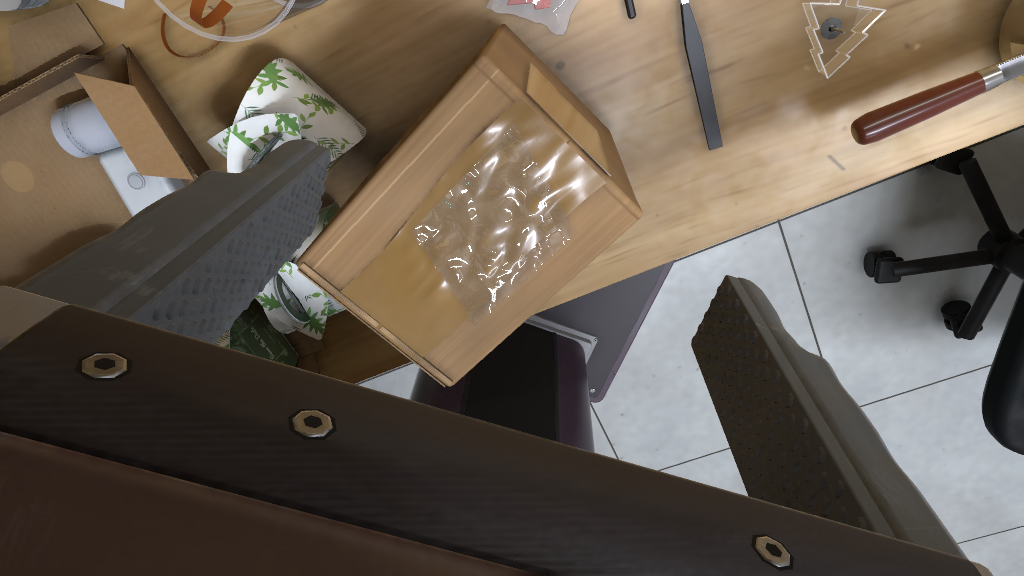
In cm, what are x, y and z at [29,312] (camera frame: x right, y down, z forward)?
(-5.9, 0.3, 8.3)

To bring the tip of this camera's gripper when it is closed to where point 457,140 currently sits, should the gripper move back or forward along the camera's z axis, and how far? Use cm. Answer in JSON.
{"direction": "forward", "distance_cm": 10.4}

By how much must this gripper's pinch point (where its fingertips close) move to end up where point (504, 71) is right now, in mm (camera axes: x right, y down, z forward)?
(-5, -81, 97)

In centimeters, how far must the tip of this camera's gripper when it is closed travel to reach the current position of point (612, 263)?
31.3

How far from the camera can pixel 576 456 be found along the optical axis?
0.250 ft

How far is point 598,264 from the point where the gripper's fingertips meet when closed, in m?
0.31

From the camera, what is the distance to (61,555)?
0.155 ft

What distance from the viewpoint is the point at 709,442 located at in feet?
4.90

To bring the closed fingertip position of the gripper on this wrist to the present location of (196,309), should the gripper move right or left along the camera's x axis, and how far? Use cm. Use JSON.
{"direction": "left", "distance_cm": 5.5}

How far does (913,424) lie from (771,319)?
1.54 m

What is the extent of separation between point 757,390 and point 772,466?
1.9 centimetres

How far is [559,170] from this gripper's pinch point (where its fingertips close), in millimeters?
115

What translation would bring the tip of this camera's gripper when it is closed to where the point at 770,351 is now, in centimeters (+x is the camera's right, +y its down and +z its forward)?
(5.5, 2.4, -3.7)

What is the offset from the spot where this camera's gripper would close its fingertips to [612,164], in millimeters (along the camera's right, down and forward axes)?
(48, -52, 151)

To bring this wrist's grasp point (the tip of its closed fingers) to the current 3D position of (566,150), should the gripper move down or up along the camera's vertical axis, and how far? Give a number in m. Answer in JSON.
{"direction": "up", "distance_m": 0.049}

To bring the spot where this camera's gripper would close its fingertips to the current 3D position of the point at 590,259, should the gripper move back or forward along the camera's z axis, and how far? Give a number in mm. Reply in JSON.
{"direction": "forward", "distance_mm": 125}

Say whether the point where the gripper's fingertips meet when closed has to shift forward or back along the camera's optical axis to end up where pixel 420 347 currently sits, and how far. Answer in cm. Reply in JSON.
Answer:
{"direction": "forward", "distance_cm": 14.9}

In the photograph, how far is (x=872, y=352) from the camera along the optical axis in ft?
4.51

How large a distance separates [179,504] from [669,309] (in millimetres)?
1344

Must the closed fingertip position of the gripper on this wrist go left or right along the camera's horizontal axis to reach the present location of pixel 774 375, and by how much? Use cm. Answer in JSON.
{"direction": "right", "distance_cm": 5.3}
